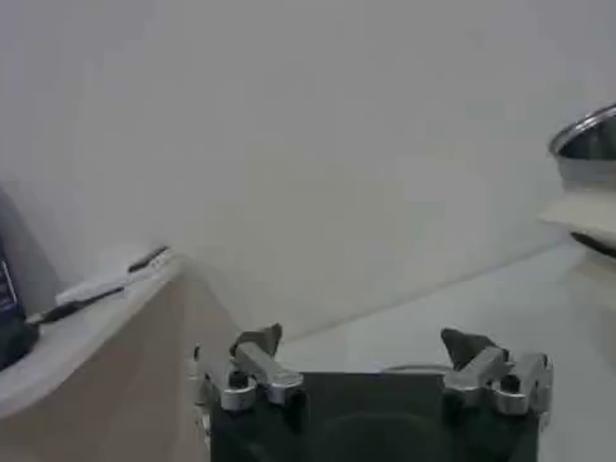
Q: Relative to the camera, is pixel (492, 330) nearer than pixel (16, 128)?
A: Yes
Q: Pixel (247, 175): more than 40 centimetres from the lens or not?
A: Yes
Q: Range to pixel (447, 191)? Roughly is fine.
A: 63 centimetres
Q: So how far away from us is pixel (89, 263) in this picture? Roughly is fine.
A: 72 centimetres
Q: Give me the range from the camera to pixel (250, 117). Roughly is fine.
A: 63 centimetres
